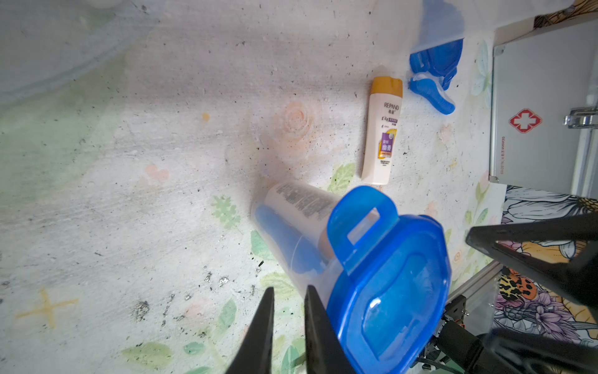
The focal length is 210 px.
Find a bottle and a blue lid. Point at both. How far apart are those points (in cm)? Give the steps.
Bottle: pixel (385, 96), depth ≈ 24.4 cm
Blue lid: pixel (389, 295), depth ≈ 9.8 cm
Gap in the image plane ≈ 15.5 cm
Depth gap = 24.4 - 9.8 = 14.6 cm
Straight-line distance = √(gap in the image plane² + depth gap²) = √(15.5² + 14.6²) = 21.3 cm
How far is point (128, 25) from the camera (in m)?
0.148
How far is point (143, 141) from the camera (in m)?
0.164
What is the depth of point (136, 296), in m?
0.180
